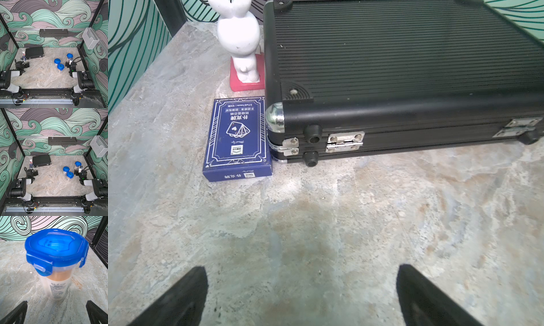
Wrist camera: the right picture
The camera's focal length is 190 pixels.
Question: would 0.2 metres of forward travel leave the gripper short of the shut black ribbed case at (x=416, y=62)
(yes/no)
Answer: no

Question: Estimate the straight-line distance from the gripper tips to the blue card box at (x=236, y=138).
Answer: approximately 13.9 centimetres

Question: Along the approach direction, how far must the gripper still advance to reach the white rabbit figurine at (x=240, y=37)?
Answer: approximately 16.6 centimetres

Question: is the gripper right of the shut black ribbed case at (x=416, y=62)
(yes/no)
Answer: no

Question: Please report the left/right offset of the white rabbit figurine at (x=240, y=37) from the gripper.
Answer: left by 6.2 centimetres

